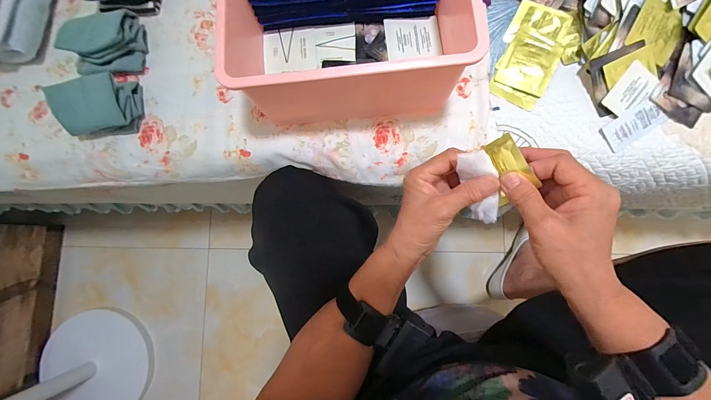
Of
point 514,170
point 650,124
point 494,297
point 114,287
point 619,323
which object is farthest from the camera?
point 114,287

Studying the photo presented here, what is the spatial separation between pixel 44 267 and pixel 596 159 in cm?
119.8

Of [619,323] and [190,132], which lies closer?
[619,323]

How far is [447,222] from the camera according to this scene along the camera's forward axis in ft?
0.959

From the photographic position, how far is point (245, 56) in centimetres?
31.8

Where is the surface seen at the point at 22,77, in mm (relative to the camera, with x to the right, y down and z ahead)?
(-446, -165, 406)

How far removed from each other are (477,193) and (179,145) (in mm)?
354

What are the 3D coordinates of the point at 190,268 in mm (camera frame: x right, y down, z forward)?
(-481, 200, 884)

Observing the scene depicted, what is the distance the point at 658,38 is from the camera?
350 mm

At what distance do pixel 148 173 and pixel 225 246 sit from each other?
1.560ft

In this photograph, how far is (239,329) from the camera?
2.647 feet

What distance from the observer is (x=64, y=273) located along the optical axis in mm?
848

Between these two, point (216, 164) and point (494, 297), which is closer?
point (216, 164)

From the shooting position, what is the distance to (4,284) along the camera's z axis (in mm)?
688

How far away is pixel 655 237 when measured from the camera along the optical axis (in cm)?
77.5

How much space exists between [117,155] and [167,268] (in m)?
0.583

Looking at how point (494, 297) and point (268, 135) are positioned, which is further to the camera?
point (494, 297)

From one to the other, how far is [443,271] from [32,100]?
0.826 metres

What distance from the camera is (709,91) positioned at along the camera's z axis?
0.352m

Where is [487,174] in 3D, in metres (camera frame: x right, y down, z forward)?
(0.128, -0.024, 0.293)

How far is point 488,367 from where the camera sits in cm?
35.4

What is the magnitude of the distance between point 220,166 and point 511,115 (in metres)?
0.366

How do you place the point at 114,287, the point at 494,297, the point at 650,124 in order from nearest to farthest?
the point at 650,124 → the point at 494,297 → the point at 114,287
